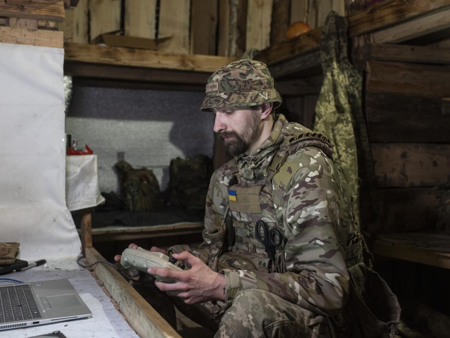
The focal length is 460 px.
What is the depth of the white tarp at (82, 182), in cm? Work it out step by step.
Edge pixels: (84, 155), (84, 209)
Real span ~ 33.6 cm
Span in pixels = 209 - 155 = 54 px
Distance from the camera = focal length * real span / span in pixels = 460 * 33.6 / 54 = 286.2 cm
